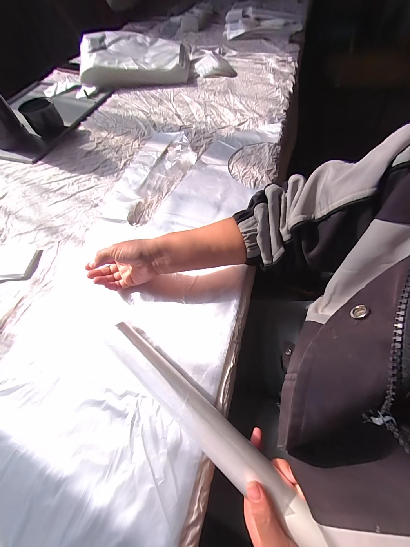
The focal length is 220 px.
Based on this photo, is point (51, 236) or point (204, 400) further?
point (51, 236)

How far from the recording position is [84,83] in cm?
78.5

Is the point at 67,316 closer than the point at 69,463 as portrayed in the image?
No

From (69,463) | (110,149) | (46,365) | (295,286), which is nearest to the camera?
(69,463)

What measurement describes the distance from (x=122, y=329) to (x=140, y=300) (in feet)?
0.238

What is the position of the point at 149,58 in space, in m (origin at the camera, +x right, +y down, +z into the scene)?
(-0.192, -0.750, 0.776)

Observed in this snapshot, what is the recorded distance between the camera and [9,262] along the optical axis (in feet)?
1.365

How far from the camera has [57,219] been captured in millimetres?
472

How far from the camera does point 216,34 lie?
1.149 meters

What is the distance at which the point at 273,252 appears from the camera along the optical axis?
29.6 cm

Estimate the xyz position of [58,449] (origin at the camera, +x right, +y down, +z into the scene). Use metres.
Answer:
(-0.177, 0.213, 0.270)

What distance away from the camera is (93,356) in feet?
1.064

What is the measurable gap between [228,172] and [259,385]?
1.502 ft

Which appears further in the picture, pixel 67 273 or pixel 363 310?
pixel 67 273

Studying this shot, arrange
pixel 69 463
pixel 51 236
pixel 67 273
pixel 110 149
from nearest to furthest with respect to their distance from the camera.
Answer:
1. pixel 69 463
2. pixel 67 273
3. pixel 51 236
4. pixel 110 149

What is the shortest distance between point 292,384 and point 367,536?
0.316ft

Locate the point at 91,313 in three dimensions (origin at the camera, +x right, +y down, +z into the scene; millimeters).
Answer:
(-185, 65, 364)

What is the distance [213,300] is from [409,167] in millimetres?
270

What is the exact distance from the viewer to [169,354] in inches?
12.59

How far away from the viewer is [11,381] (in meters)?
0.312

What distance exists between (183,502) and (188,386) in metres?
0.113

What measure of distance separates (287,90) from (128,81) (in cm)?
54.2

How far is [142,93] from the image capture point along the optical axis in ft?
2.481
